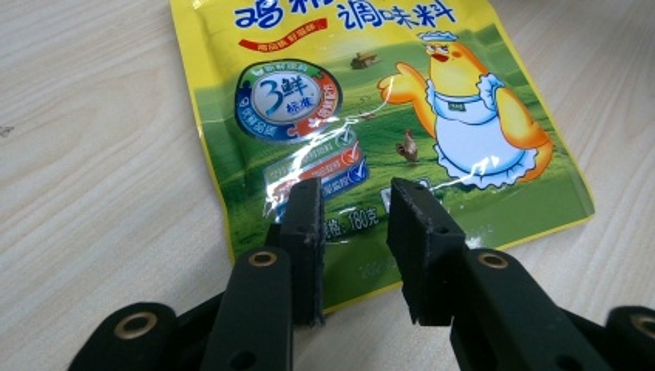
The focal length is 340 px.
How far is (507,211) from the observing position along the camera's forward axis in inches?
4.88

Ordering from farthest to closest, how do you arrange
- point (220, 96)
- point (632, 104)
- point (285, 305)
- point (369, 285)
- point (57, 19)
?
point (632, 104) > point (57, 19) > point (220, 96) > point (369, 285) > point (285, 305)

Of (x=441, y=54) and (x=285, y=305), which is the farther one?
(x=441, y=54)

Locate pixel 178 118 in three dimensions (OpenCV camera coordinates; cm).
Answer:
(-6.4, -2.9, 14.4)

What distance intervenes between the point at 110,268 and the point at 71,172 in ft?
0.140

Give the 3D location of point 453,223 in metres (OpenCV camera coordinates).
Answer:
(0.028, 0.008, 0.076)

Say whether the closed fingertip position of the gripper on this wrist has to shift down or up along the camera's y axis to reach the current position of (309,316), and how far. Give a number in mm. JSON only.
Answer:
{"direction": "down", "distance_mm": 21}

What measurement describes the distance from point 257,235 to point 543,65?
18.4 centimetres

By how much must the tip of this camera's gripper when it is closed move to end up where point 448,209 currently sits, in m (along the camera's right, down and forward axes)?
(0.033, 0.001, 0.005)

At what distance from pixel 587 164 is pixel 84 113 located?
0.751ft

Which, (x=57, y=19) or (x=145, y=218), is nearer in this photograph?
(x=145, y=218)

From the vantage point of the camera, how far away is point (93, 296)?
112 mm

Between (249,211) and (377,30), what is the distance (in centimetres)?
9.7

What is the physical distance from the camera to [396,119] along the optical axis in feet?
0.414

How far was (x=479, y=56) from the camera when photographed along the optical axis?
0.151 meters

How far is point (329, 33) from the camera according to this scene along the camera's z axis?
14.5cm

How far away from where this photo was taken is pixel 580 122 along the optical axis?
0.559ft

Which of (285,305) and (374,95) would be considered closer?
(285,305)

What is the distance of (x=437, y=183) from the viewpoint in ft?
0.393

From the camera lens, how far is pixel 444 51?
147 millimetres

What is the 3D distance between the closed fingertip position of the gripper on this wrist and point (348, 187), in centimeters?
0.7

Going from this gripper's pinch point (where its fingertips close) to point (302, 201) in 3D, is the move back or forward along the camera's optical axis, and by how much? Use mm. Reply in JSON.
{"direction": "back", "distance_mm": 30}

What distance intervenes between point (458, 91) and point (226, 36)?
0.333 ft

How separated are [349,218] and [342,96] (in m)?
0.048

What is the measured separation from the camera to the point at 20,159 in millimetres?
128

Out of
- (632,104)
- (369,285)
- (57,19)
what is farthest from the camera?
(632,104)

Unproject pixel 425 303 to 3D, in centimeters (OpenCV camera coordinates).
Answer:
(2.2, 2.7, 7.5)
